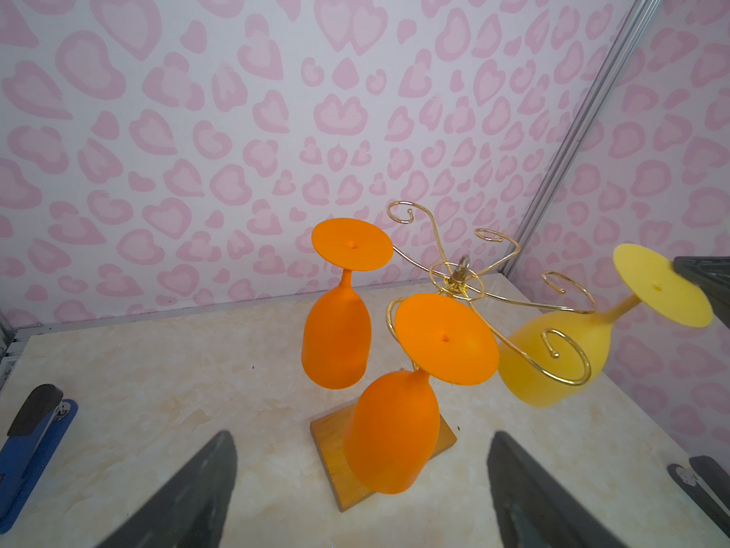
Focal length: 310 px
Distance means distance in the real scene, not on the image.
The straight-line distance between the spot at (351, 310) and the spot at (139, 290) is 50.6 cm.
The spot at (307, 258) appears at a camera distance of 70.3 cm.
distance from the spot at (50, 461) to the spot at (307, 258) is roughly 49.4 cm
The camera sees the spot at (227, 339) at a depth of 59.5 cm.
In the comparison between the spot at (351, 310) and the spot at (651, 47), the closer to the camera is the spot at (351, 310).
